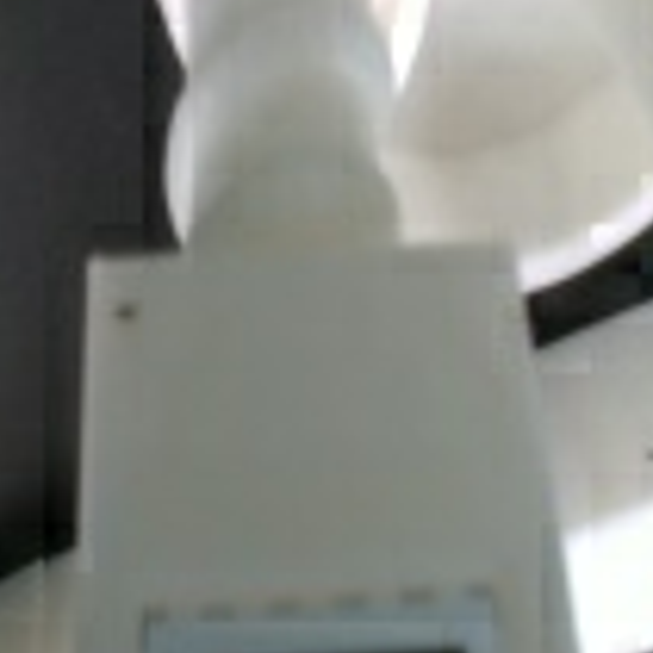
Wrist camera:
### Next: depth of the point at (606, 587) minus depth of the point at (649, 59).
4.5 cm

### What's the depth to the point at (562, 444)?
18.0 cm

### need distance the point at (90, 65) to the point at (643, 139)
8.9 cm

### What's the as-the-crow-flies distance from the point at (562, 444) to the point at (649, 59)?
5.9 cm

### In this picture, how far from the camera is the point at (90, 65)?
16.5 cm

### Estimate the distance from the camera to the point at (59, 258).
17.6 cm

